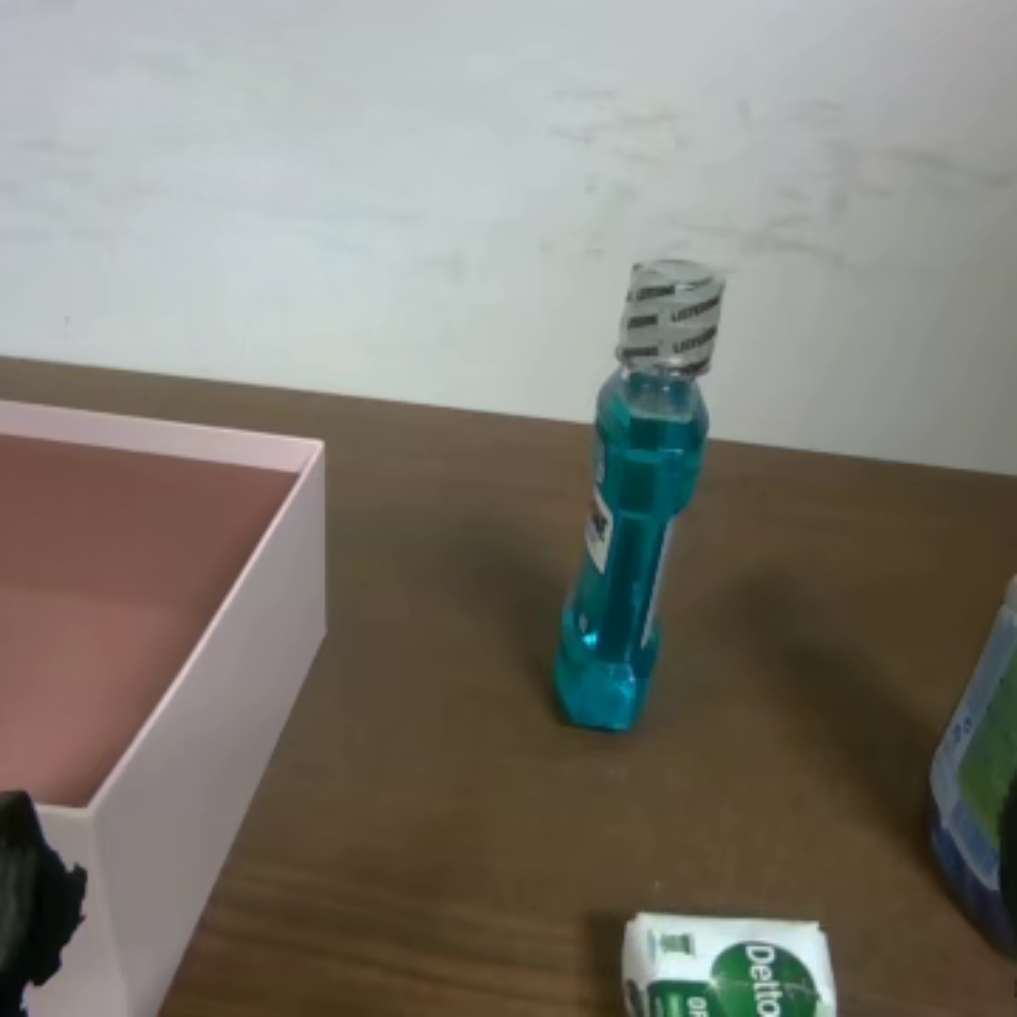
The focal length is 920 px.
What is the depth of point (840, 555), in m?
0.502
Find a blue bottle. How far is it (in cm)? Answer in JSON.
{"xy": [648, 405], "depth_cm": 30.0}
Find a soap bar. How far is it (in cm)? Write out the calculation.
Position in the image: (704, 964)
Opposite edges: (622, 964), (829, 964)
Apparent span = 829 - 622 = 207 px
True span ≈ 5.4 cm
Depth = focal length * true span / apparent span = 920 * 5.4 / 207 = 24.0 cm
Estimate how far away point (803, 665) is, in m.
0.412
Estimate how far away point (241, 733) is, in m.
0.294
